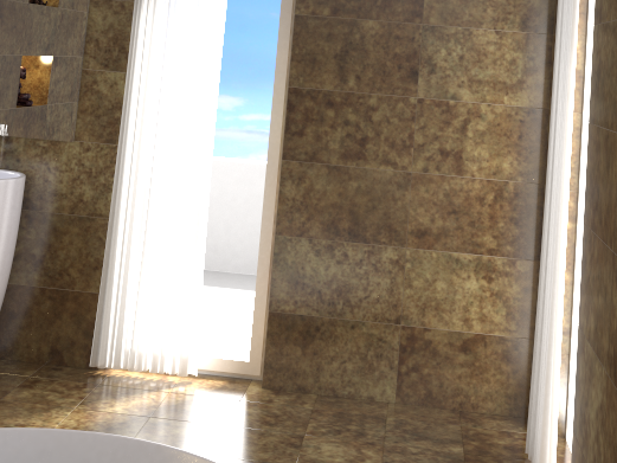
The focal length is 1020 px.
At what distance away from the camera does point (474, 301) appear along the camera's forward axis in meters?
5.12

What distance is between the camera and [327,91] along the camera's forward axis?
16.6 ft

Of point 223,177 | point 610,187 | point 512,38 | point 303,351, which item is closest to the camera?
point 610,187

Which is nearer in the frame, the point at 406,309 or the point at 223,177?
the point at 406,309

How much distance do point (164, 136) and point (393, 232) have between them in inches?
47.7

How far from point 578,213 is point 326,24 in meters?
1.48

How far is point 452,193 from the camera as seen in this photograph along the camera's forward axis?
16.6 feet

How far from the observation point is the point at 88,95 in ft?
17.0

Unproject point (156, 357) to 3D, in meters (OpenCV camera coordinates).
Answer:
(-0.72, 0.57, 5.28)

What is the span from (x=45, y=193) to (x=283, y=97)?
127 cm

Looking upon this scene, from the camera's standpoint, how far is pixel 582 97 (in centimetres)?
472

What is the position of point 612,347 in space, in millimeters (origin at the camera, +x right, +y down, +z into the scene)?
(902, 330, 3227)

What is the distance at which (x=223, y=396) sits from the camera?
5.15 meters

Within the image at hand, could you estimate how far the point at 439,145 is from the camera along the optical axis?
5026mm

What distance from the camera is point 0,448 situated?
393 centimetres

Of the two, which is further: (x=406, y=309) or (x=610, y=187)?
(x=406, y=309)

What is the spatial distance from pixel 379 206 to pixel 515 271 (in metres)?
0.71

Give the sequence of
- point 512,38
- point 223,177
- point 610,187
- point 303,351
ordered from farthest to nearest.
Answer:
1. point 223,177
2. point 303,351
3. point 512,38
4. point 610,187

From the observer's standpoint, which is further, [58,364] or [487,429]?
[58,364]

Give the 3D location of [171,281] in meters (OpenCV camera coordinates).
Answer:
(-0.66, 0.22, 5.23)

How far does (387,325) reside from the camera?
5184mm

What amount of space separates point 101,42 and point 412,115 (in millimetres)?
1601

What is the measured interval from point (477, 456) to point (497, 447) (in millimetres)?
166
